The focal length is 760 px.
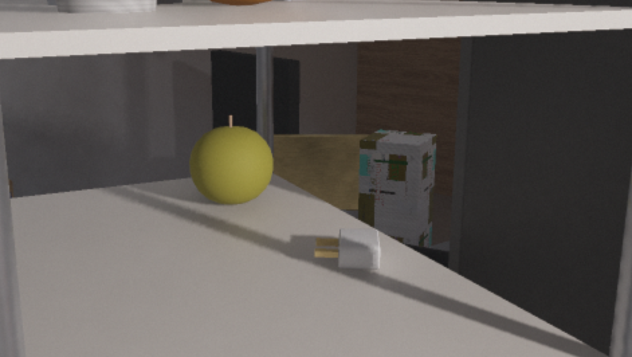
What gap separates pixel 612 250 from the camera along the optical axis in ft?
1.73

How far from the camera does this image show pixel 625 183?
1.685 feet

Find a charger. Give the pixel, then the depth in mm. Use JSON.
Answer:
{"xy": [352, 248], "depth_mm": 510}

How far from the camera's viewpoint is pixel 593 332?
544 mm

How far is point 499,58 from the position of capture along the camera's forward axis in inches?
20.79

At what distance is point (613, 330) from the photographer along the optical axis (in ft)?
1.28

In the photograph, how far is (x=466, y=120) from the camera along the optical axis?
54.8 cm
